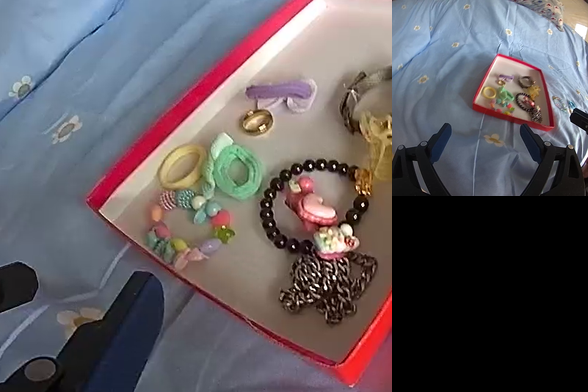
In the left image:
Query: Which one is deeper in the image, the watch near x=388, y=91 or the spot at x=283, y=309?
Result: The watch near x=388, y=91.
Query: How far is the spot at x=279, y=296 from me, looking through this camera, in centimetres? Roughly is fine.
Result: Around 21 centimetres.
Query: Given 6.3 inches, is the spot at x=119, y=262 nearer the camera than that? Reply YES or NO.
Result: NO.
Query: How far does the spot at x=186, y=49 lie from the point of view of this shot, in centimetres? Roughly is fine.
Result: Around 50 centimetres.
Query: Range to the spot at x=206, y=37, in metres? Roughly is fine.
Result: Around 0.49 metres.
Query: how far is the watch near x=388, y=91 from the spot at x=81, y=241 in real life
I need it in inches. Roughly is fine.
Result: Around 9 inches.
